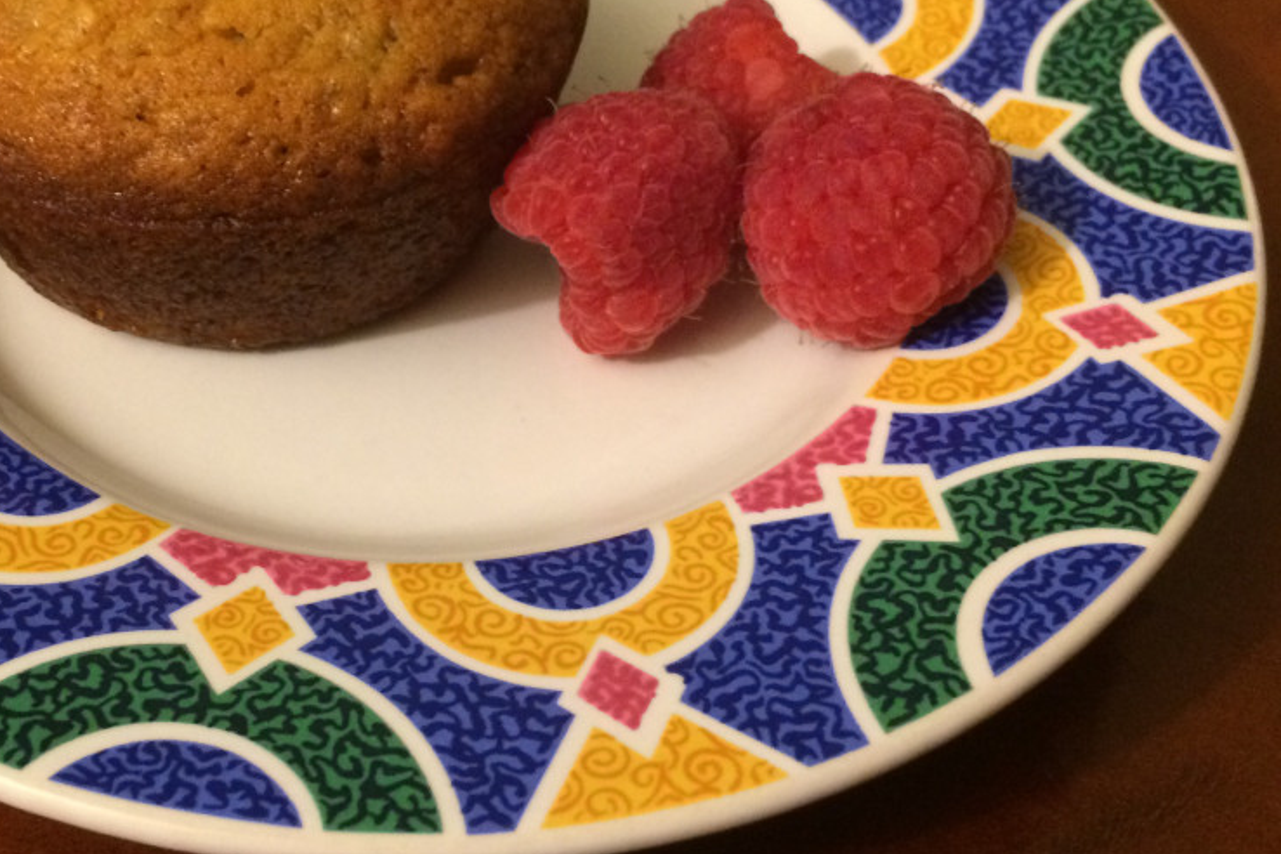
Looking through the camera, the browned muffin crust is about 224 mm away.
Looking at pixel (502, 257) and pixel (412, 592), the one further back is pixel (502, 257).
The camera sees the raspberry at pixel (875, 209) at a depth of 223 mm.
